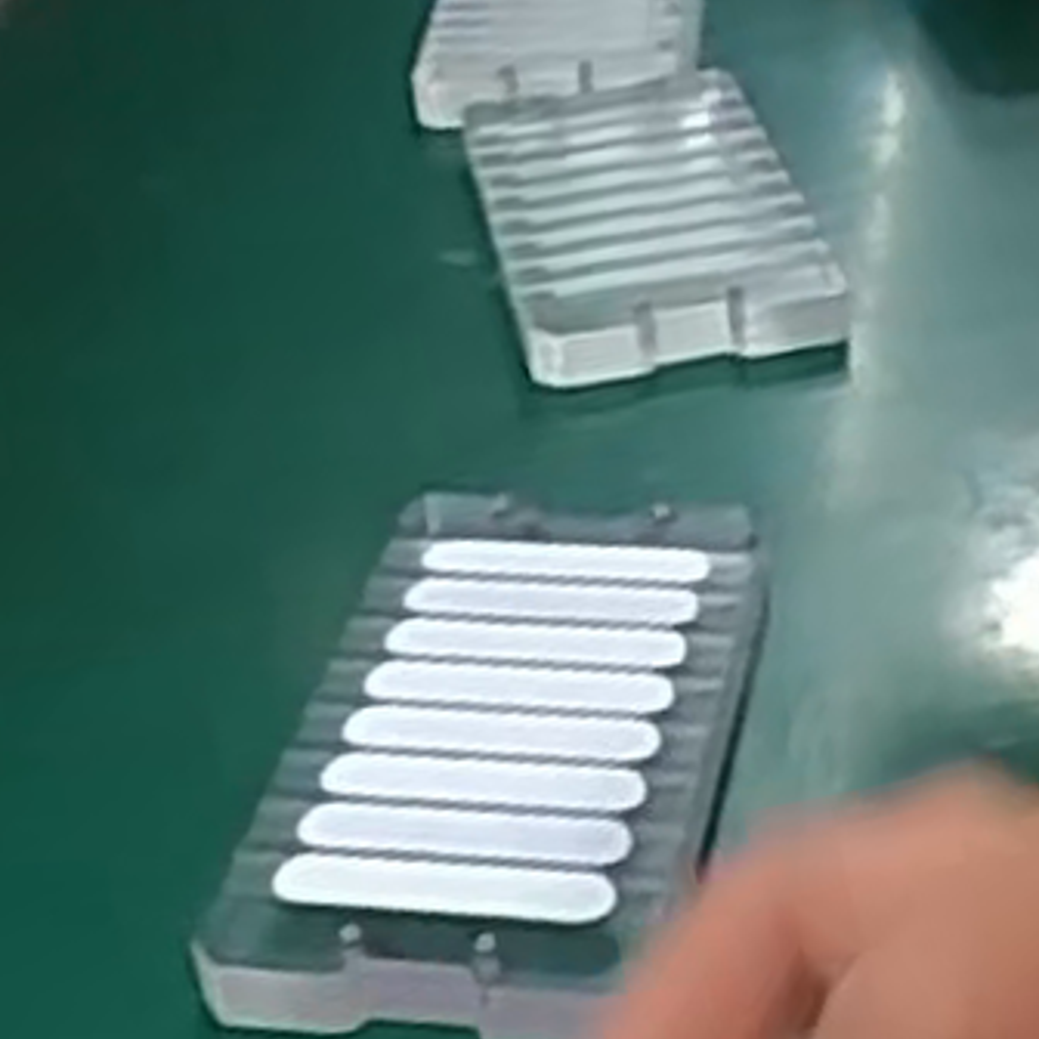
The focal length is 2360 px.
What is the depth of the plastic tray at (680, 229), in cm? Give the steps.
Edge pixels: (494, 267), (812, 209)
Actual size ~ 7.4 cm
Size in the image = sqrt((812 - 494)**2 + (267 - 209)**2) = 323 px
Depth = focal length * actual size / size in the image = 2360 * 7.4 / 323 = 54.1 cm
